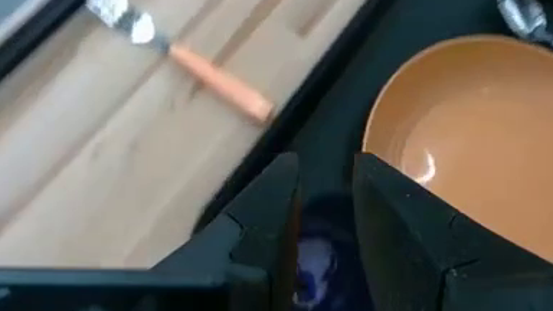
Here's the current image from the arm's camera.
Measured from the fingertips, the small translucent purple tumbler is twenty-nine centimetres away.
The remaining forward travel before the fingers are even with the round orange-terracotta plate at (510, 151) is twenty-nine centimetres.
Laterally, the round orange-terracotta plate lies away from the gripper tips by nineteen centimetres right.
